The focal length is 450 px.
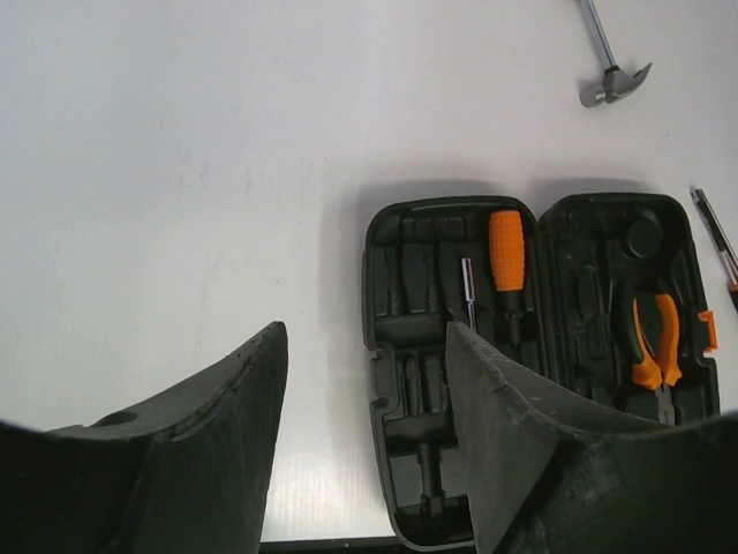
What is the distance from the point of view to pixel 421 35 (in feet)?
1.263

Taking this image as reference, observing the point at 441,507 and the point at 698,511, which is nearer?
the point at 698,511

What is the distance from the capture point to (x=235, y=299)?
0.334 m

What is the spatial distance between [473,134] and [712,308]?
0.285m

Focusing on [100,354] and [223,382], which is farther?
[100,354]

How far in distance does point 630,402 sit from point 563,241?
143 millimetres

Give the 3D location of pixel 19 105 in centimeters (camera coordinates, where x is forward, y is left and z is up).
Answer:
(31.4, 25.0, 12.2)

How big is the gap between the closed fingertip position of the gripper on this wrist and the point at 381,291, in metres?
0.183

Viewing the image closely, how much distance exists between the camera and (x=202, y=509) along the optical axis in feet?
0.248

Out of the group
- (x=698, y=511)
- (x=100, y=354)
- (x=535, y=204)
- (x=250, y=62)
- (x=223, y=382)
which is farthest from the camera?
(x=535, y=204)

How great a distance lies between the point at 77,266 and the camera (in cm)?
31.3

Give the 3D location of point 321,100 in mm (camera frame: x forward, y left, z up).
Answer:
(361, 41, 143)

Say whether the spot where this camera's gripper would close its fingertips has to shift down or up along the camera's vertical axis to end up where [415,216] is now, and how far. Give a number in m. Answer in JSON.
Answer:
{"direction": "up", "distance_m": 0.065}

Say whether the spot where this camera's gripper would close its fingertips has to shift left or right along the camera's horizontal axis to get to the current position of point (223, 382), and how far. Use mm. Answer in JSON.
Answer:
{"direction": "left", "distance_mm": 29}

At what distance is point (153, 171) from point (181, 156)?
0.023 m

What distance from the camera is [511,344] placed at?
1.153ft

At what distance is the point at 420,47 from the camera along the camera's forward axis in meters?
0.384

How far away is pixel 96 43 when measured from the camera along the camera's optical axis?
0.329m

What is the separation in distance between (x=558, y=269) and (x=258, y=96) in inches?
10.80

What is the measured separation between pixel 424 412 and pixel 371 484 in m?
0.071

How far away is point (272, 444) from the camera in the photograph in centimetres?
12.8

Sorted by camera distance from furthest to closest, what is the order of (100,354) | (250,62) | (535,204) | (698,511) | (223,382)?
(535,204)
(250,62)
(100,354)
(223,382)
(698,511)

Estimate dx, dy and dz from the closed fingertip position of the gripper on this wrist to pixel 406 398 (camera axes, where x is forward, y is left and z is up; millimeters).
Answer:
(181, -27, -70)

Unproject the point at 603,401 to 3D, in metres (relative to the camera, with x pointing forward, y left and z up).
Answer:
(0.360, -0.187, -0.099)

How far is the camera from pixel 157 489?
60mm

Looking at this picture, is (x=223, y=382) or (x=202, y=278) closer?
(x=223, y=382)

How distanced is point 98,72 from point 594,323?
1.446ft
